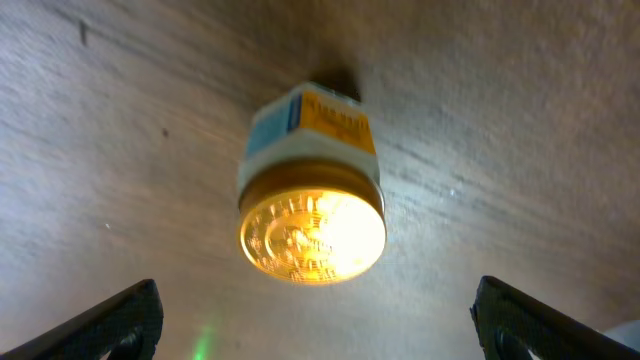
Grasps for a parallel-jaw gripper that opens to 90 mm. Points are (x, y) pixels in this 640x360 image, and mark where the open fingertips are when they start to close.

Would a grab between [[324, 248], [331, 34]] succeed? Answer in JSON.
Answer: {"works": true}

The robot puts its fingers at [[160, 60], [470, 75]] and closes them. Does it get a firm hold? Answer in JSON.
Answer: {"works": false, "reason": "slips"}

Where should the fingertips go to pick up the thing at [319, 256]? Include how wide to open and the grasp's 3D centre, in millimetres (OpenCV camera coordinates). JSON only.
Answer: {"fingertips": [[213, 165], [405, 170]], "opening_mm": 62, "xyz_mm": [-4, -4, 105]}

